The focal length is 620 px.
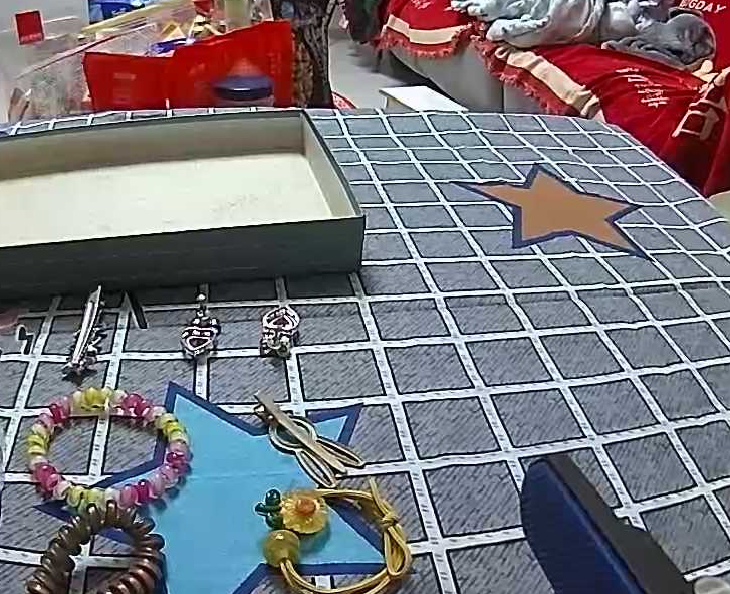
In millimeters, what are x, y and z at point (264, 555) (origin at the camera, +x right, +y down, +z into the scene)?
(-33, 92, 205)

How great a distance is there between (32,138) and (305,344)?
331mm

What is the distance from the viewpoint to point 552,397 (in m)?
0.285

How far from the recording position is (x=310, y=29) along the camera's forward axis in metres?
1.079

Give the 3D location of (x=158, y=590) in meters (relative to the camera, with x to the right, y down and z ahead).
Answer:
(-0.067, 0.102, 0.187)

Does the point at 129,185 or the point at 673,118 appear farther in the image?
the point at 673,118

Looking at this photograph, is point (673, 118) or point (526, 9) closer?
point (673, 118)

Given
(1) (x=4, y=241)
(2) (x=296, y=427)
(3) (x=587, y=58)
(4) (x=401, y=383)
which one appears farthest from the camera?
(3) (x=587, y=58)

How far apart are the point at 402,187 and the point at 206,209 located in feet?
0.495

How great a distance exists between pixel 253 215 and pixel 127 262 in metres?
0.109

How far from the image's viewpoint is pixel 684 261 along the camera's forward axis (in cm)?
40.6

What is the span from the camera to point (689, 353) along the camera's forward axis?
1.044 feet

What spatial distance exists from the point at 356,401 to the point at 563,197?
0.291 meters

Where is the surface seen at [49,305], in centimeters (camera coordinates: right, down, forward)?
(-17.6, 0.5, 31.5)

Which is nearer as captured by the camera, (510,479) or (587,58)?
(510,479)

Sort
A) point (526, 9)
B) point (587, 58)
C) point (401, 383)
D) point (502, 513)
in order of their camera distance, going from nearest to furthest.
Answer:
1. point (502, 513)
2. point (401, 383)
3. point (587, 58)
4. point (526, 9)

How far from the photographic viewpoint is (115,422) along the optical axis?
0.820 feet

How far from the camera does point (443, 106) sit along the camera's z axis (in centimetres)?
185.0

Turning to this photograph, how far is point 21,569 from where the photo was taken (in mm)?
183

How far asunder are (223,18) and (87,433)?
122.5cm

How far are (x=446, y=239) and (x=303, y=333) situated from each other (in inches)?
5.41

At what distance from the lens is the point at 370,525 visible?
22.1 cm

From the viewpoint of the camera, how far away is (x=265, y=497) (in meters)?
0.214
